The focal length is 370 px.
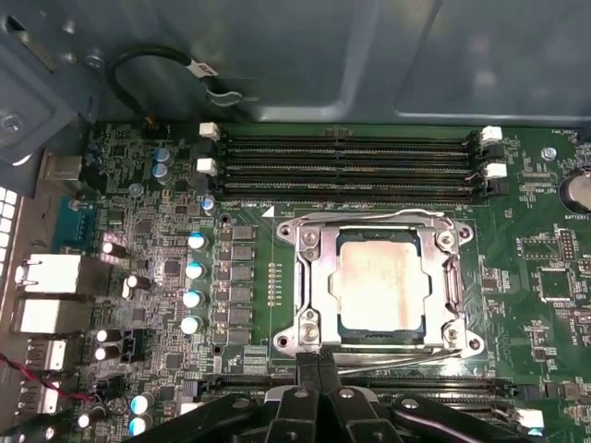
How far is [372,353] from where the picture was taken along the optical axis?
176 millimetres

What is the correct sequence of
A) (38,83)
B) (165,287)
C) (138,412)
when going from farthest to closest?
(165,287) > (138,412) > (38,83)

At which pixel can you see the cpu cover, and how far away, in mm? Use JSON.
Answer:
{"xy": [313, 281], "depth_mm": 181}

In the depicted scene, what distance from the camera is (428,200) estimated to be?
0.193m

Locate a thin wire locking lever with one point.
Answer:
[406, 361]

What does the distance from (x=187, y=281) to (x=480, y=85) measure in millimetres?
173

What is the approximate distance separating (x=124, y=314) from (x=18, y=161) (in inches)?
3.30

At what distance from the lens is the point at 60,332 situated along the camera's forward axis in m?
0.159

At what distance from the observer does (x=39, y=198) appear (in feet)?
0.555

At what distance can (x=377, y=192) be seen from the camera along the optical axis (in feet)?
0.637

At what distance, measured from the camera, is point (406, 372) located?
0.174 meters

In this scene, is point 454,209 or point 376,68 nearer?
point 376,68

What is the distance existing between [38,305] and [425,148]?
0.202 metres

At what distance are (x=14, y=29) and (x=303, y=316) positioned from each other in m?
0.157

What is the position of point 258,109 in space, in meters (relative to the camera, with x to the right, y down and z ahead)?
(-0.020, -0.064, 0.203)

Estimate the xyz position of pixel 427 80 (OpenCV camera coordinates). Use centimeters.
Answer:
(6.3, -6.8, 17.2)

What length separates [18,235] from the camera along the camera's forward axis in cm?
15.7

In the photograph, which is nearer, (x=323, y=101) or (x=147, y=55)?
(x=147, y=55)

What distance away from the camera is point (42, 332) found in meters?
0.155
